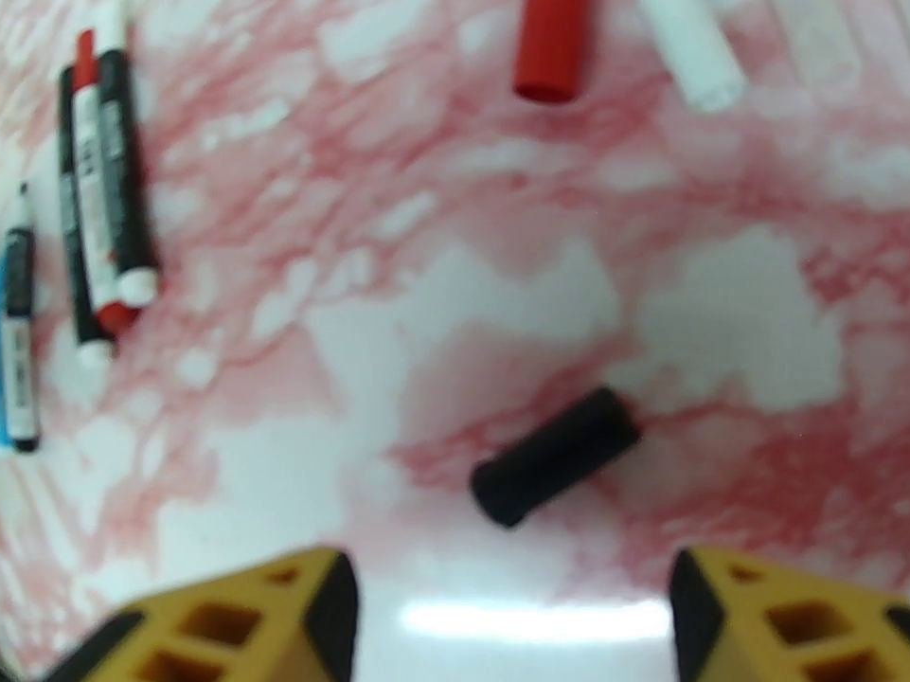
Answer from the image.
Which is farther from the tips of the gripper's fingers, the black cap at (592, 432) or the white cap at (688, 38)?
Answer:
the white cap
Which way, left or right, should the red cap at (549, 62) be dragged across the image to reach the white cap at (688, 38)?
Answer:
right
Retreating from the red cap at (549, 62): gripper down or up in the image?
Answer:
down
